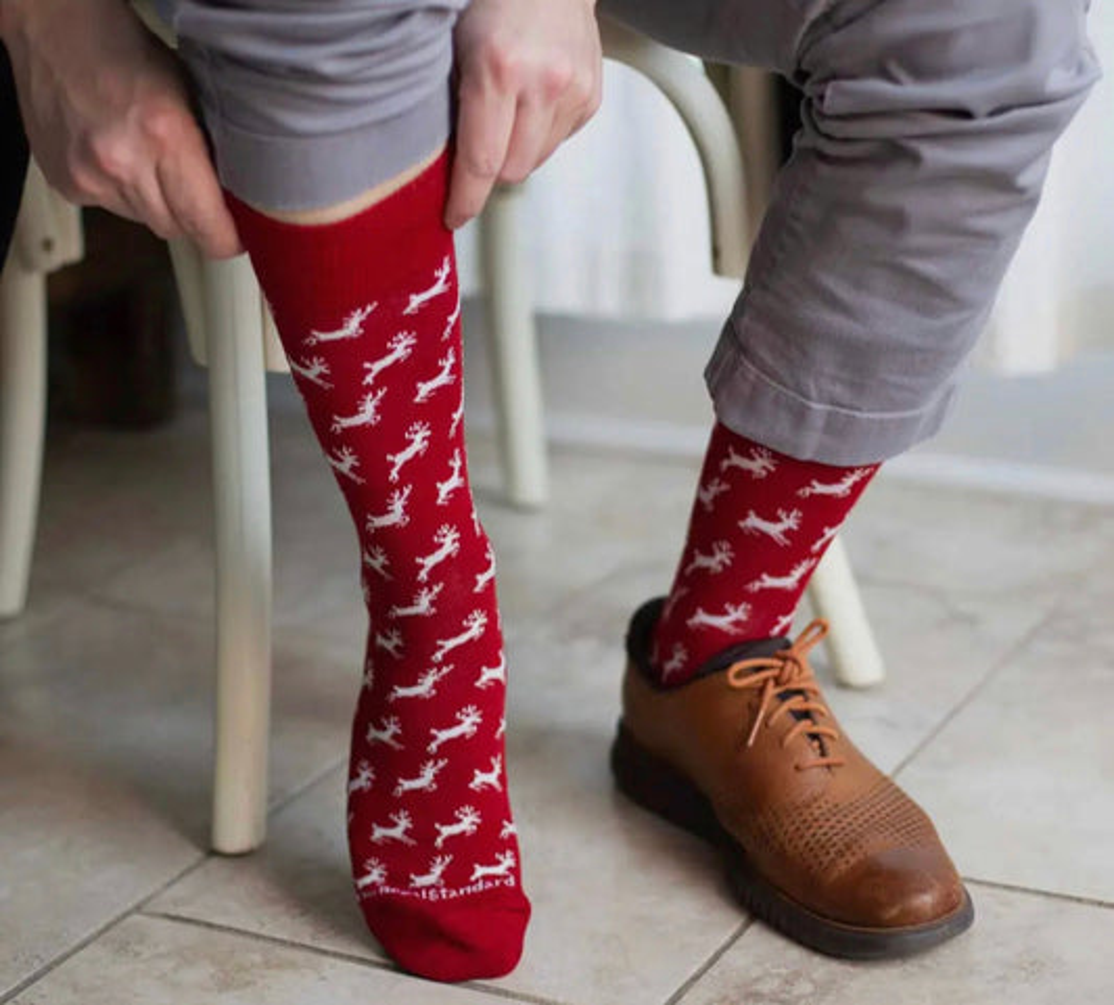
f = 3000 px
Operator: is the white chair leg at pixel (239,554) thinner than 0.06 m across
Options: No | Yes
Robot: Yes
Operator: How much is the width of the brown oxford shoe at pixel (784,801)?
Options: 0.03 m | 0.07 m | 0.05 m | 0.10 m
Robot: 0.10 m
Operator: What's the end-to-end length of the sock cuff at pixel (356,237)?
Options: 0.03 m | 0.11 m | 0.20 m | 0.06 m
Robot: 0.11 m
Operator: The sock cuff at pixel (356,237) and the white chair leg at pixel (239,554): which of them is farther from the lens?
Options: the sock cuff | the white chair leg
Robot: the white chair leg
